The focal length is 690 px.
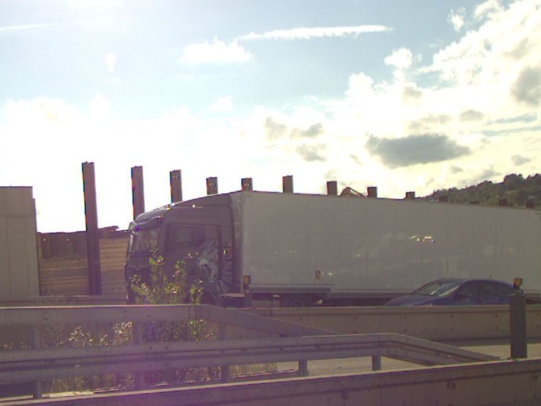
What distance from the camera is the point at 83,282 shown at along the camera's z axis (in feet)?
84.3

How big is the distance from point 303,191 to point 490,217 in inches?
332

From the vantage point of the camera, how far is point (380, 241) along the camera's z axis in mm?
24396

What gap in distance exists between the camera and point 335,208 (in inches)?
924

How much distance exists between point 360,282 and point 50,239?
1492cm

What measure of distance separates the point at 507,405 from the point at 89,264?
20.1m

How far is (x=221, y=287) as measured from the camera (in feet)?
70.1

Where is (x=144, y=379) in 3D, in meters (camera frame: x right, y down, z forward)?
(-1.76, 2.39, 9.45)

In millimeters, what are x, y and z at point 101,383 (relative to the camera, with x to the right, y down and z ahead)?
(-2195, 2265, 8665)

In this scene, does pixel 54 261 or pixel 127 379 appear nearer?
pixel 127 379

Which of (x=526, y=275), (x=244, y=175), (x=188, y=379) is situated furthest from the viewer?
(x=244, y=175)

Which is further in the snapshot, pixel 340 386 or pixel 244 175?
pixel 244 175

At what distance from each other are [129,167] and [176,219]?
7.90m

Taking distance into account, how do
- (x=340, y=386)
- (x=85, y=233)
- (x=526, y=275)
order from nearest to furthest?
(x=340, y=386) → (x=85, y=233) → (x=526, y=275)

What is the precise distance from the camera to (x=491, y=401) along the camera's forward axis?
7894mm

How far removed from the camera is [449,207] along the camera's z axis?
26.2m

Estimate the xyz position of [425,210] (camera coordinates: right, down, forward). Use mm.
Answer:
(5240, 302, 25613)

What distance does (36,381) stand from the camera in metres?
7.12

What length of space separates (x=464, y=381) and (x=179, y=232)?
13.4m

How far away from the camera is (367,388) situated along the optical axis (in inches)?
265

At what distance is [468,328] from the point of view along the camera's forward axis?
59.6 ft

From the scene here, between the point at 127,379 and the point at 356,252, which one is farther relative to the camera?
the point at 356,252

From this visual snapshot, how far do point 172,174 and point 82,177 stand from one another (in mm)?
4283
